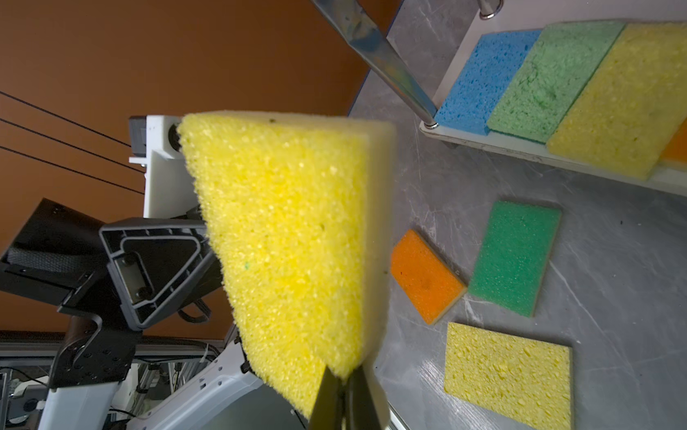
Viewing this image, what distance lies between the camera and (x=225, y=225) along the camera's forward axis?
9.6 cm

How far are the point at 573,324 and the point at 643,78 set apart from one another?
0.721ft

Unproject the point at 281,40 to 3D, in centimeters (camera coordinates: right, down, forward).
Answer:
(-13.1, -34.6, 58.7)

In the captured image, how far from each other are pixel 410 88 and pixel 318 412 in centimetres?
34.9

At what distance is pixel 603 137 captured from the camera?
24.2 cm

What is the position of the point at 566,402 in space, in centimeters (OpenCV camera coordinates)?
(20.8, 16.4, 25.6)

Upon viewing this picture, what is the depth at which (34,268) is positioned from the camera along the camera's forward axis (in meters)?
0.210

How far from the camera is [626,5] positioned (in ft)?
0.890

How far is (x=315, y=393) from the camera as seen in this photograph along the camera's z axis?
0.307ft

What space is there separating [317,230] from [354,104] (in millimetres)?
636

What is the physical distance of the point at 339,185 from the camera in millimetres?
70

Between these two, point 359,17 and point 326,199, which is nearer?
point 326,199

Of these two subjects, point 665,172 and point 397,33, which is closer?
point 665,172

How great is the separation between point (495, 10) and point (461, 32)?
0.128m

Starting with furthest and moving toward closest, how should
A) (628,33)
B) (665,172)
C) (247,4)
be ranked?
(247,4) > (628,33) > (665,172)

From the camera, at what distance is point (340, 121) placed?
7.3 centimetres

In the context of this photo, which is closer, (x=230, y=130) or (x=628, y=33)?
(x=230, y=130)

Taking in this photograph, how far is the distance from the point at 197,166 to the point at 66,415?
0.351 metres

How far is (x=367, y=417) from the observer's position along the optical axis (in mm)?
68

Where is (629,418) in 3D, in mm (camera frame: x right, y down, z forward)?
(248, 165, 238)

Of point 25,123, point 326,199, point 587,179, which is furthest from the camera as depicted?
point 25,123

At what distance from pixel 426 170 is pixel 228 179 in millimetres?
416

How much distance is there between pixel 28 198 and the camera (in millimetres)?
454
